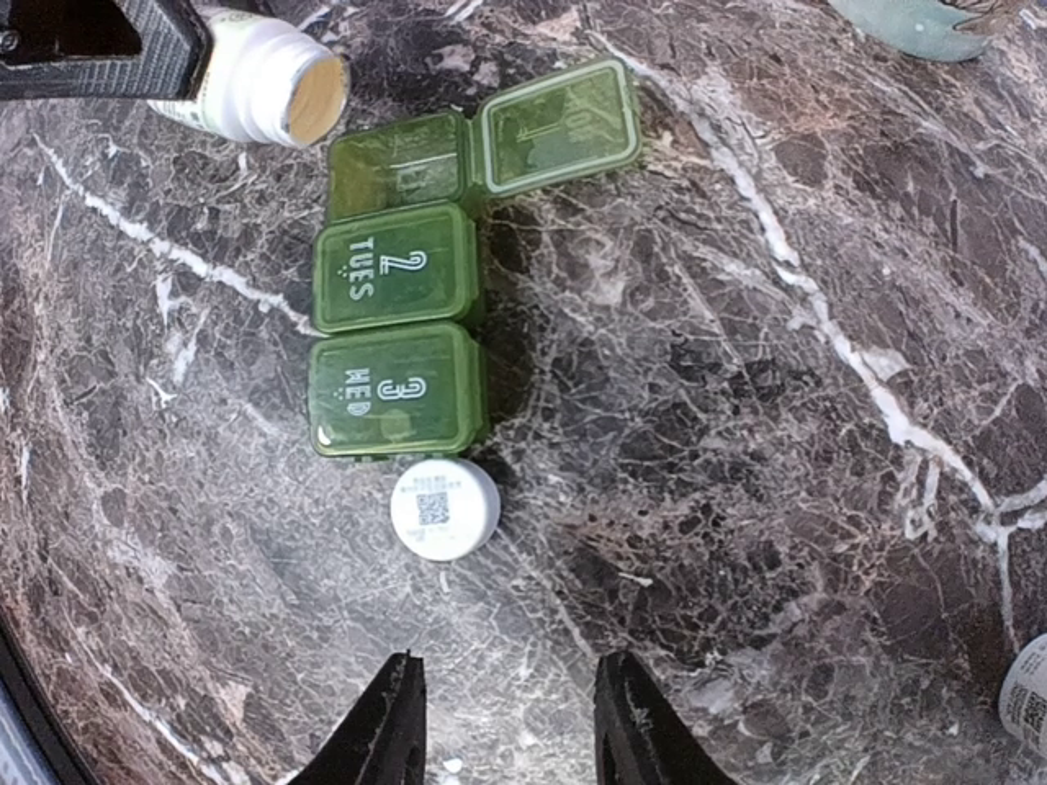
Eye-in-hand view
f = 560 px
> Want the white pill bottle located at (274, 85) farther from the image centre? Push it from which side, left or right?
Right.
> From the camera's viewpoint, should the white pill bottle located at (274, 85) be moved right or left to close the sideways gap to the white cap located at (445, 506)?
Right.
